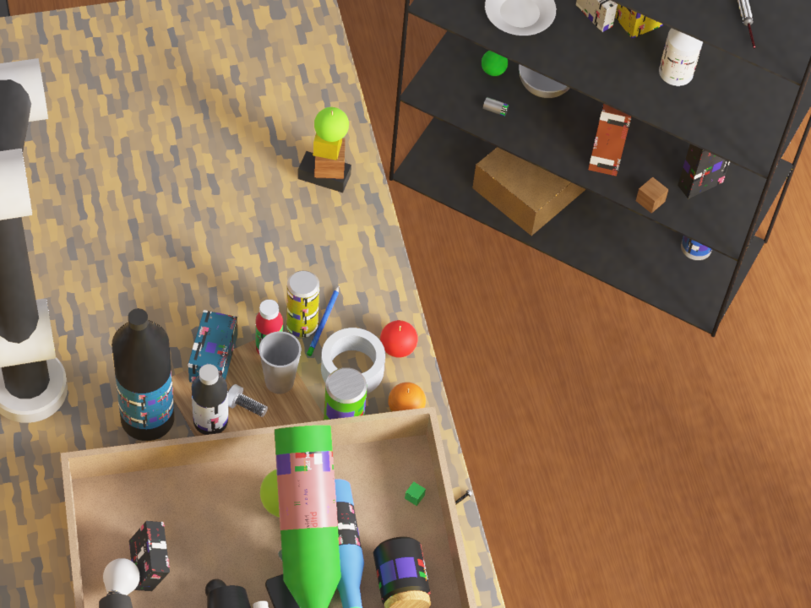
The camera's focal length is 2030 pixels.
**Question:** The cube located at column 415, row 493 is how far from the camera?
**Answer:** 3.25m

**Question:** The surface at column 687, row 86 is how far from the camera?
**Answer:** 4.03m

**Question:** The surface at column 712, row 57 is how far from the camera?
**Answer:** 4.07m

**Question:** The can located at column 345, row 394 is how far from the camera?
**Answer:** 3.23m

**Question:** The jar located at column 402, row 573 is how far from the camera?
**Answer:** 3.12m

